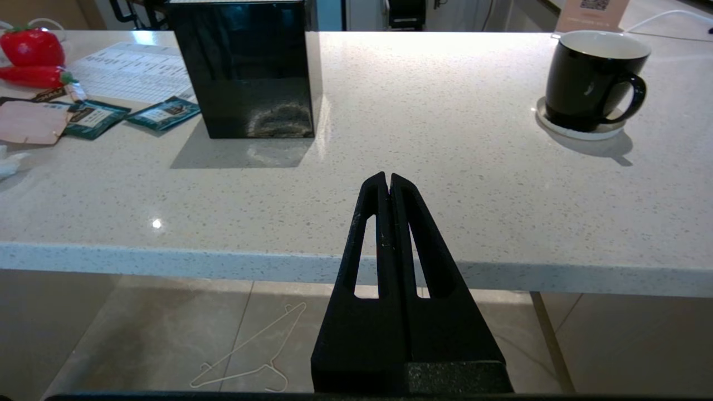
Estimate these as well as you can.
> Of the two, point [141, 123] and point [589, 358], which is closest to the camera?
point [141, 123]
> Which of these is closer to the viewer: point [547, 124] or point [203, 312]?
point [547, 124]
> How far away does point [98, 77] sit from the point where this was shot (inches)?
24.1
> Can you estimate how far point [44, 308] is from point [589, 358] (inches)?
62.6
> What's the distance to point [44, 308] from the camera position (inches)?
42.4
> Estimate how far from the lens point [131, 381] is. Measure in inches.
44.3
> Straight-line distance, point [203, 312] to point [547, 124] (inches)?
49.0
